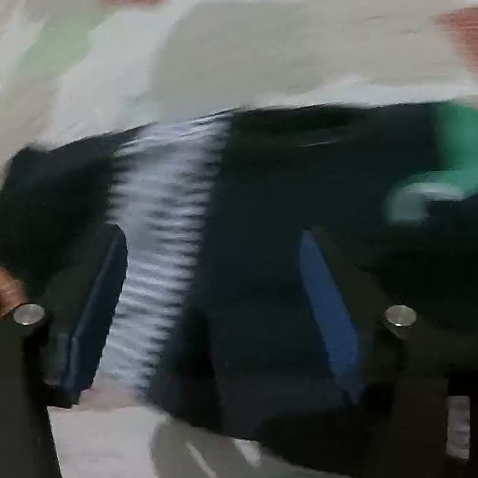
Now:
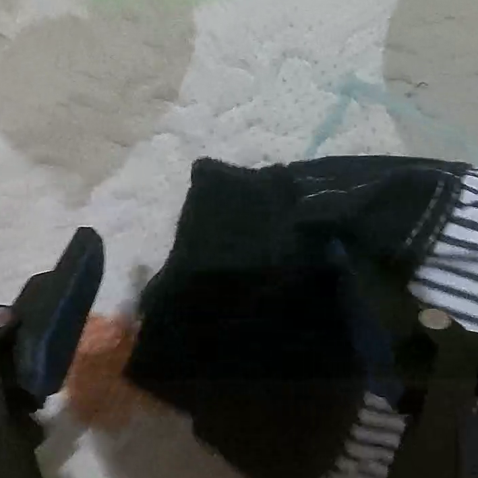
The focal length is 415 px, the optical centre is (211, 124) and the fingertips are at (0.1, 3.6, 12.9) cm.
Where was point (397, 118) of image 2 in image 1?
[157, 110]
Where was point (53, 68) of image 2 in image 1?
out of view
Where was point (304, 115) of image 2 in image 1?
[106, 121]
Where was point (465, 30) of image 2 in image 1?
[211, 45]
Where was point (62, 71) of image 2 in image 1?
out of view
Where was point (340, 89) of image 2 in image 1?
[126, 102]
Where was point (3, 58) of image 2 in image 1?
out of view
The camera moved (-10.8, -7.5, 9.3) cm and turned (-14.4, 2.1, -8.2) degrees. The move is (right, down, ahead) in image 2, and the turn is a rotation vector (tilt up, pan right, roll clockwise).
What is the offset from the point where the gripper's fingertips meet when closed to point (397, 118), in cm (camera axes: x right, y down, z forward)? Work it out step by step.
In image 1: (157, 110)
Lens distortion: significant, but it mostly cancels in the depth
Corrected for the turn = (157, 110) rotated by (14.4, -2.1, 8.2) degrees = (149, -7)
Parallax in x = 149 − 397 = -248 px
Pixels from centre = 149 − 211 = -62 px
Depth = (focal length × move right − pixels from centre × move ahead) ÷ parallax = (415 × (-10.8) − (-62) × 9.3) ÷ (-248) = (-4482 − (-576.6)) ÷ (-248) = -3905.4 ÷ (-248) = 15.7 cm
Right of the camera ≈ 7.6 cm
Down from the camera ≈ -0.2 cm
From the fingertips = (right, down, depth) − fingertips = (7.6, -0.2, 15.7) − (0.1, 3.6, 12.9) = (7.5, -3.8, 2.8) cm
Between the fingers? no
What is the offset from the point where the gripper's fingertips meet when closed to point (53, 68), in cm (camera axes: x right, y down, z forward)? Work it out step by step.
In image 1: out of view, so can't triangulate
Depth by eye ≈ 20.4 cm
Right of the camera ≈ -8.2 cm
Down from the camera ≈ -2.9 cm
From the fingertips = (right, down, depth) − fingertips = (-8.2, -2.9, 20.4) − (0.1, 3.6, 12.9) = (-8.3, -6.5, 7.5) cm
Between the fingers? no
